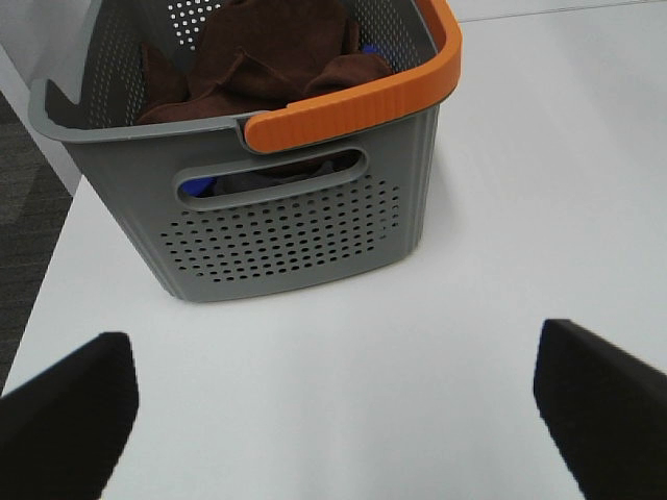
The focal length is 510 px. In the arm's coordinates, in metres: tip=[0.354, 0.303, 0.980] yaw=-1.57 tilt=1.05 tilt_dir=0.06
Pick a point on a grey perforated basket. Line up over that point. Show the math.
Grey perforated basket: at (282, 239)
Spot straight below the gripper: below the picture
Offset right in the picture: about -0.049 m
Offset up in the picture: about 0.176 m
Picture right, in the arm's axes = (cos(yaw), sin(yaw)) = (cos(-1.57), sin(-1.57)) = (0.001, -1.000)
Picture up, in the arm's axes = (-sin(yaw), cos(yaw)) = (1.000, 0.001)
Move = offset right * picture right + offset up * picture up = -0.049 * (0.001, -1.000) + 0.176 * (1.000, 0.001) = (0.176, 0.049) m
New position = tip + move = (0.354, 0.303) + (0.176, 0.049) = (0.530, 0.352) m
Length of the move = sqrt(0.176^2 + 0.049^2) = 0.183 m
Lined up before moving (within 0.02 m)? 0.183 >= 0.02, so no
